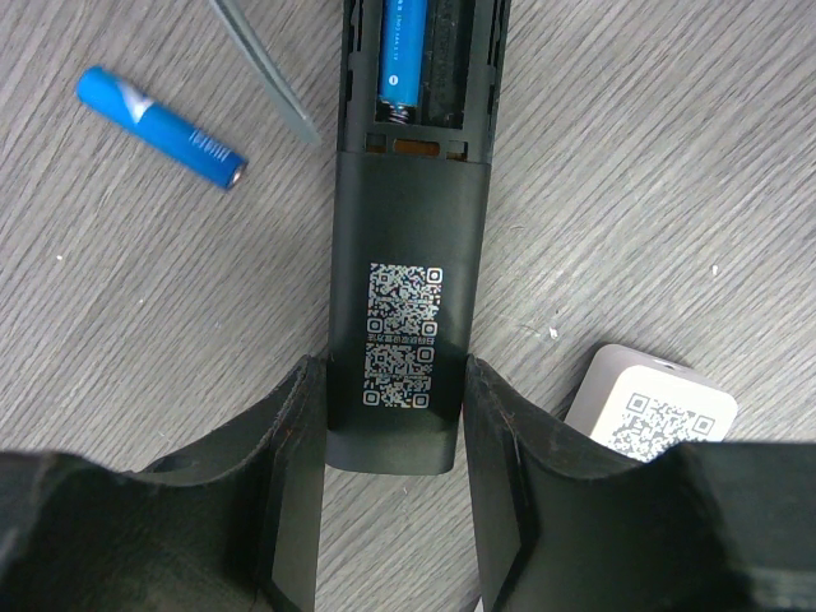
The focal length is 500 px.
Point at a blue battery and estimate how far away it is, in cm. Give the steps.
Position in the image: (111, 96)
Edges: (81, 77), (239, 175)
Apparent size = √((239 − 81)² + (175 − 77)²) = 186 px
Physical size ≈ 4.6 cm
Depth = focal length × physical size / apparent size = 500 × 4.6 / 186 = 12.4 cm
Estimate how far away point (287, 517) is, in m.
0.088
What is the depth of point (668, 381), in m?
0.133
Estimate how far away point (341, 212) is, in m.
0.127
